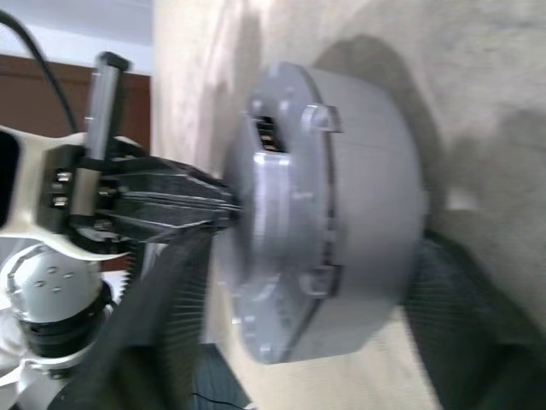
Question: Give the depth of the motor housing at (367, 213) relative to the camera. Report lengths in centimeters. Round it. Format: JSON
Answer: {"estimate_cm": 8}

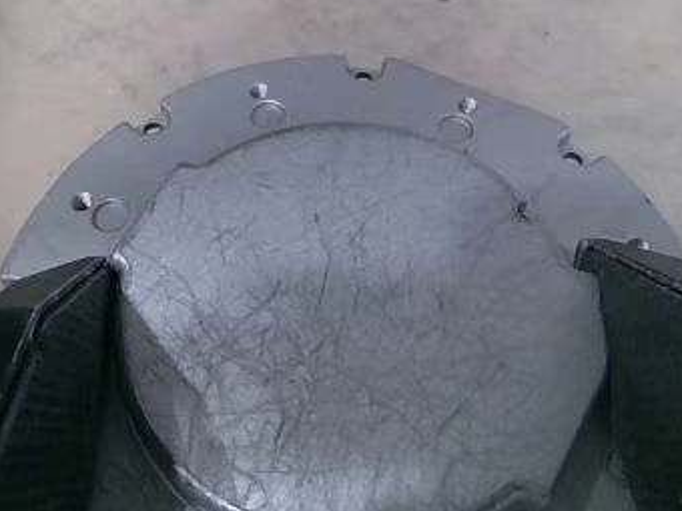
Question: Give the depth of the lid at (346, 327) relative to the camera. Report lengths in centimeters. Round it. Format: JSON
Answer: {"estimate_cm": 10}

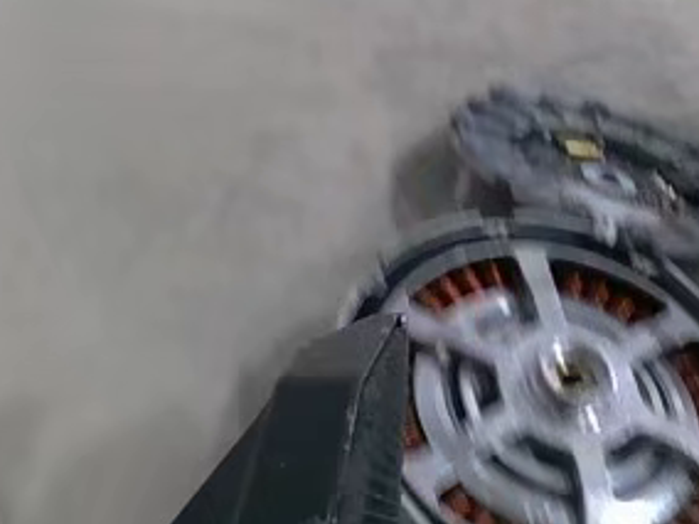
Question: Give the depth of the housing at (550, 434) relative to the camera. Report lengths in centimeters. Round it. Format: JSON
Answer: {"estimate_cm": 18}

